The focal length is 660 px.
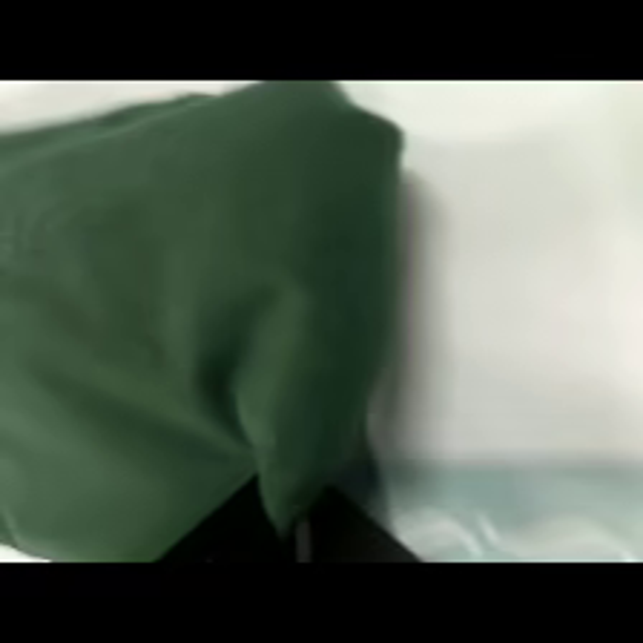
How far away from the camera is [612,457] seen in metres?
0.124

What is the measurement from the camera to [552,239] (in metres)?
0.119

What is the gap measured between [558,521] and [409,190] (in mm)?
75

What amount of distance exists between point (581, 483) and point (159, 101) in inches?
5.57

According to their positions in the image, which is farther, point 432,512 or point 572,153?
point 432,512

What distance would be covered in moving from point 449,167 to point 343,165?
2.4 centimetres

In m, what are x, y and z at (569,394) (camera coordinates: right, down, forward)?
(0.056, 0.007, 0.126)

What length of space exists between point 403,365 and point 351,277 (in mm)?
24

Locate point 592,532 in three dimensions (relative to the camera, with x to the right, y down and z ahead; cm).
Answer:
(6.3, 3.5, 13.2)

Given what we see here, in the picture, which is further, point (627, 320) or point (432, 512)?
point (432, 512)

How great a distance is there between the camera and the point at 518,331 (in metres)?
0.129

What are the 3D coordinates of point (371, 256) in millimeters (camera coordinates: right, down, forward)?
(20, -22, 144)

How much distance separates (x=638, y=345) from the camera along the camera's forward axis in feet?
0.376

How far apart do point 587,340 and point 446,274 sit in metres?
0.030

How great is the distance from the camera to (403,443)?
159mm

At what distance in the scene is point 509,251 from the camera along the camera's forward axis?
0.410 feet

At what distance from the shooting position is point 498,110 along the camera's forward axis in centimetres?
11.8

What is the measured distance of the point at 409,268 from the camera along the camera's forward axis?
0.466 ft

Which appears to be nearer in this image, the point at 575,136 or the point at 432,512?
the point at 575,136

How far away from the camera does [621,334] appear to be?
11.6cm

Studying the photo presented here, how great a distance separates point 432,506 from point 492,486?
0.019m
